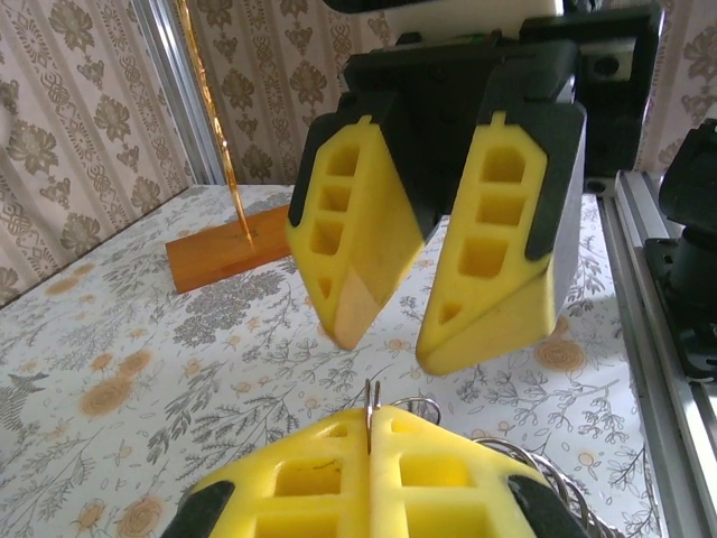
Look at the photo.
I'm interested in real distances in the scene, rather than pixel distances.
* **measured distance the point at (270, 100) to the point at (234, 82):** 7.4 cm
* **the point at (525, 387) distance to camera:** 33.9 cm
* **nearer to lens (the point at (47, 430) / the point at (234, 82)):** the point at (47, 430)
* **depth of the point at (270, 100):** 76.4 cm
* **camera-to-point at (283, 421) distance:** 34.3 cm
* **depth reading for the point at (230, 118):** 81.5 cm
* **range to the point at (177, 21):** 74.7 cm
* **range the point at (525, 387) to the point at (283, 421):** 19.2 cm
